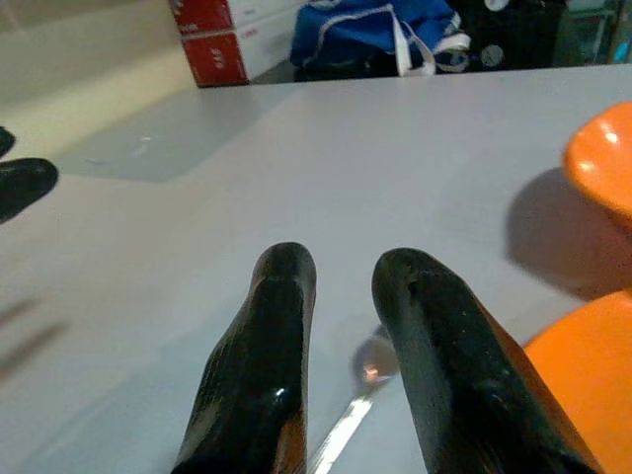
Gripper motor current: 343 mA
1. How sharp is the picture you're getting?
Somewhat soft and grainy.
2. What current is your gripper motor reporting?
My gripper motor is reporting 343 mA.
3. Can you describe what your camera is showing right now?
I see a pale tabletop with a metal spoon lying between my two dark gripper fingers and two orange pieces of dishware at the right. At the back there are red and white boxes and a blue fabric item with white straps. Another dark finger-like shape pokes in from the left edge.
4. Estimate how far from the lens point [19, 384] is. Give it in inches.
9.8
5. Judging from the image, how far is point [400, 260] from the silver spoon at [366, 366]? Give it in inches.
5.2
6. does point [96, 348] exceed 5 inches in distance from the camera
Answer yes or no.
Yes
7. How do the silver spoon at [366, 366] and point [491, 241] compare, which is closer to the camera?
silver spoon at [366, 366]
